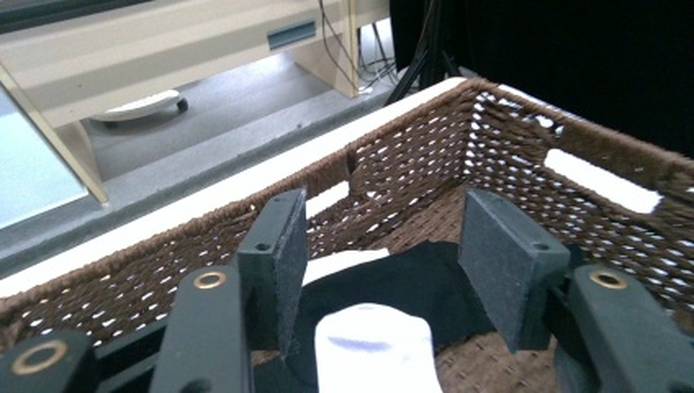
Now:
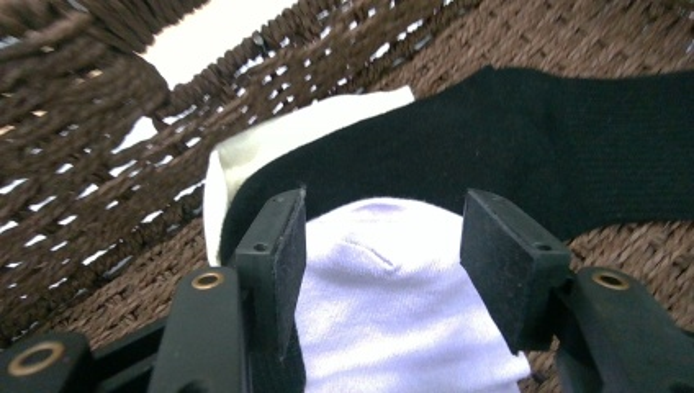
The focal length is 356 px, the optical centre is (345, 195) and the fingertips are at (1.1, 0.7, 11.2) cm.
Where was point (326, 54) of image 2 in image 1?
[344, 229]
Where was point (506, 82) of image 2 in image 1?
[437, 248]
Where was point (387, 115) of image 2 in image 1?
[373, 261]
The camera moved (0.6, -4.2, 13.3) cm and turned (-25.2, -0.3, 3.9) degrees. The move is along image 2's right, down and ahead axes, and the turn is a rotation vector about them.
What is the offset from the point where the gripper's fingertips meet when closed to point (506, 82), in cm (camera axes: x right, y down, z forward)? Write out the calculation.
Same point in image 1: (437, 248)
Lens distortion: small
Corrected for the turn = (437, 248) rotated by (25.2, 0.3, -3.9) degrees = (440, 81)
Disparity in x = 440 − 506 = -66 px
Pixels from centre = 440 − 345 = 95 px
Depth = (focal length × move right − pixels from centre × move ahead) / disparity = (356 × 0.6 − 95 × 13.3) / (-66) = (213.6 − 1263.5) / (-66) = -1049.9 / (-66) = 15.9 cm
Right of the camera = (x − centre x) × depth / focal length = (506 − 345) × 15.9 / 356 = 7.2 cm
Down from the camera = (y − centre y) × depth / focal length = (82 − 195) × 15.9 / 356 = -5.0 cm
Offset = (right, down, depth) − fingertips = (7.2, -5.0, 15.9) − (1.1, 0.7, 11.2) = (6.1, -5.7, 4.7) cm
If I closed now, would that point be between the fingertips? no
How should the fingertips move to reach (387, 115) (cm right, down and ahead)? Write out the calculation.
Same point in image 1: (373, 261)
Lens distortion: small
Corrected for the turn = (373, 261) rotated by (25.2, 0.3, -3.9) degrees = (374, 100)
Disparity in y = 100 − 115 = -15 px
Pixels from centre = 100 − 195 = -95 px
Depth = (focal length × move down − pixels from centre × move ahead) / disparity = (356 × (-4.2) − (-95) × 13.3) / (-15) = (-1495.2 − (-1263.5)) / (-15) = -231.7 / (-15) = 15.4 cm
Right of the camera = (x − centre x) × depth / focal length = (387 − 345) × 15.4 / 356 = 1.8 cm
Down from the camera = (y − centre y) × depth / focal length = (115 − 195) × 15.4 / 356 = -3.5 cm
Offset = (right, down, depth) − fingertips = (1.8, -3.5, 15.4) − (1.1, 0.7, 11.2) = (0.7, -4.2, 4.2) cm
If I closed now, would that point be between the fingertips? no
